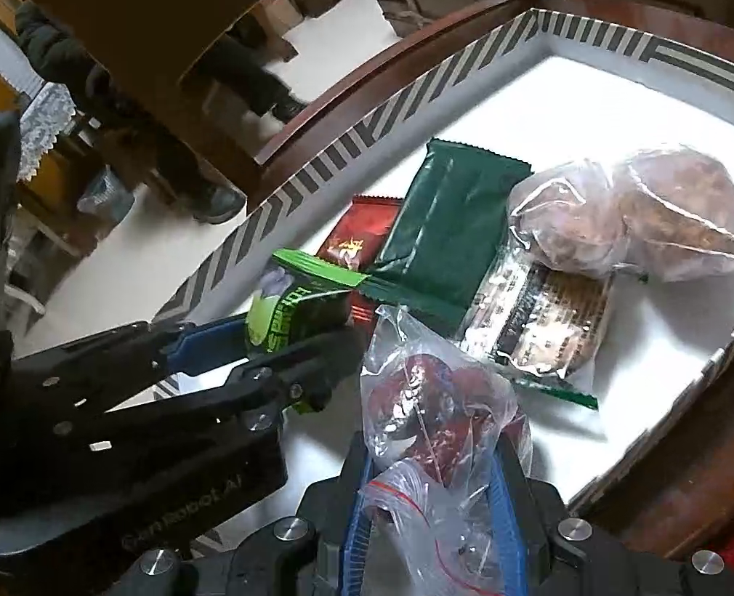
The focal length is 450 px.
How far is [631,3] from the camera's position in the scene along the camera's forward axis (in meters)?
0.259

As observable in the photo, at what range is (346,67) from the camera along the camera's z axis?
1.473m

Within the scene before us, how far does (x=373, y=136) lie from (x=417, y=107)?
0.109ft

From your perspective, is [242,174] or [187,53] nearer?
[187,53]

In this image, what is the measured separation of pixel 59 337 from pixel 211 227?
1.149 m

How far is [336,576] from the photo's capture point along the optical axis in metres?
0.067

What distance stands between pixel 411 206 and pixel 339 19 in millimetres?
2136

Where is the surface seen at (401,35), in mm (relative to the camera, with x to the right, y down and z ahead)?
(89, -920, 1370)

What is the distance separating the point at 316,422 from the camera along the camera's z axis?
0.200 meters

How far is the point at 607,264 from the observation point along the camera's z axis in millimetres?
125

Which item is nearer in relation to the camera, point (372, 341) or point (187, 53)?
point (372, 341)

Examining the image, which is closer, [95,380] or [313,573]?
[313,573]

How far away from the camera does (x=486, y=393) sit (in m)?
0.110

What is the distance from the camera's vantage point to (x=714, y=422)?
0.113m

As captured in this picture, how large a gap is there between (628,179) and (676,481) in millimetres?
103

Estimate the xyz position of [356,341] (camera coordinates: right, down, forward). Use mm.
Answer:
(-4, 16, 165)

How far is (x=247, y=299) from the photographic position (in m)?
0.276

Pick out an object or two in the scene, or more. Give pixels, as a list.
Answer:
- clear-wrapped biscuits [544, 317]
